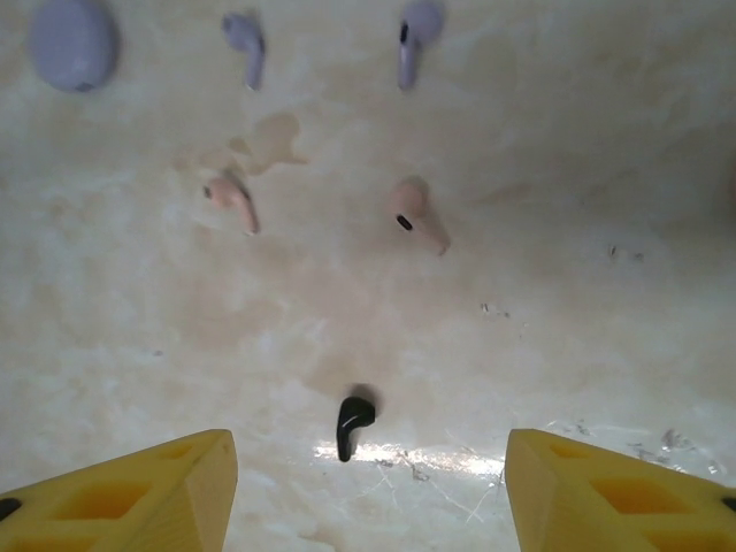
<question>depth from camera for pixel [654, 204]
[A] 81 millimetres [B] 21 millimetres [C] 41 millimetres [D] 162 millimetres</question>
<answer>[D] 162 millimetres</answer>
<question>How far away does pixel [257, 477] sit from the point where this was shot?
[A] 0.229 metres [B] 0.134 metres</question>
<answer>[A] 0.229 metres</answer>
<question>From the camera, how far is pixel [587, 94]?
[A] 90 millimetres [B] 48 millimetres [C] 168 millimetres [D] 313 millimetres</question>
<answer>[C] 168 millimetres</answer>
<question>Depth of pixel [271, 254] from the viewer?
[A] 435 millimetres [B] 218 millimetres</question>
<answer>[B] 218 millimetres</answer>
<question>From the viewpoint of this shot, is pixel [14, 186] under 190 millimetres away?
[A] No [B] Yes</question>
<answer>[A] No</answer>
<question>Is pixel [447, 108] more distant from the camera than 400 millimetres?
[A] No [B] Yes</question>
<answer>[A] No</answer>
